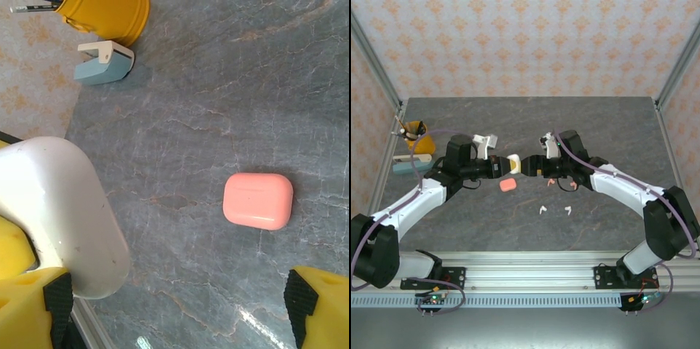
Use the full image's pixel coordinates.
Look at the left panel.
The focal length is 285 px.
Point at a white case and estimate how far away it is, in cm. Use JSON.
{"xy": [51, 211], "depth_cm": 8.2}
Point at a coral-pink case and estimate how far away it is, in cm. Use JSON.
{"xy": [258, 201], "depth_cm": 22.5}
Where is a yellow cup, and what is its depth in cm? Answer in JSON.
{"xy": [106, 16], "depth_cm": 40.7}
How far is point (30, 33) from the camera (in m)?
0.554
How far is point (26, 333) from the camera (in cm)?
6.8
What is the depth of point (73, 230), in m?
0.086
